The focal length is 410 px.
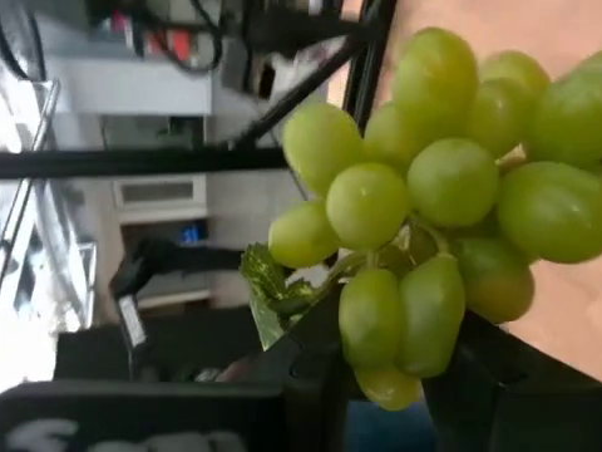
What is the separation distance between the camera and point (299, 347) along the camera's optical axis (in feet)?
0.225

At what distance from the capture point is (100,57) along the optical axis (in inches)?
195.73

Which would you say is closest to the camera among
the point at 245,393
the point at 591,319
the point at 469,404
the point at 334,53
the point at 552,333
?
the point at 245,393

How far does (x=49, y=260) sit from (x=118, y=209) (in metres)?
1.031

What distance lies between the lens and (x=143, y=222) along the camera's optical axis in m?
5.669

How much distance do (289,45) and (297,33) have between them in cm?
1.1

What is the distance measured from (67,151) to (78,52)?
17.009 ft

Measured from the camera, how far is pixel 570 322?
364 mm

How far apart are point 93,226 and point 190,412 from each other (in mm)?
5997

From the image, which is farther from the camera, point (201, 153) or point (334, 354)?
point (201, 153)

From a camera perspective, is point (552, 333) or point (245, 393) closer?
point (245, 393)

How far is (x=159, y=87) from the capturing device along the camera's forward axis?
17.528ft

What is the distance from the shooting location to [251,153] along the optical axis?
0.667 m

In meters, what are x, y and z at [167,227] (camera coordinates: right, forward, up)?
(-1.833, 5.821, -0.026)

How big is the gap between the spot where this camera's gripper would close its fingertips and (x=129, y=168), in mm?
591

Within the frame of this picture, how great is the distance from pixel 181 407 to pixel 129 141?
6.224 metres

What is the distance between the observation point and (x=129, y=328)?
69.1 centimetres

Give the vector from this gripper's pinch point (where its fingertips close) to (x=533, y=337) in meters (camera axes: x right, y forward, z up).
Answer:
(0.227, 0.301, -0.100)

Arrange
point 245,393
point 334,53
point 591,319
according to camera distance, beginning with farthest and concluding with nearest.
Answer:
point 334,53
point 591,319
point 245,393

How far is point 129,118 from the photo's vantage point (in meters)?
5.550

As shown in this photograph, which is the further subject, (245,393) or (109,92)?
(109,92)

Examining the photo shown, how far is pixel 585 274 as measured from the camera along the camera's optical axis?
0.345m

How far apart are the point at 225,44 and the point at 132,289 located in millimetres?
563

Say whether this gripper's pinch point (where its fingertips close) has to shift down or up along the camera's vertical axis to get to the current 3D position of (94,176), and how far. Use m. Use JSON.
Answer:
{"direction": "up", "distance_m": 0.091}

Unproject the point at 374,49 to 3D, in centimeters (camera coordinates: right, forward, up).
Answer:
(11.6, 62.8, 27.7)

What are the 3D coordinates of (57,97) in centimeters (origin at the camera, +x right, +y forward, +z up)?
(-288.5, 509.4, 153.1)

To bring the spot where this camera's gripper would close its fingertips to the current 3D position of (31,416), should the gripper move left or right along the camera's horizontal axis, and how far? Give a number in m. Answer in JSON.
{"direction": "left", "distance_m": 0.045}
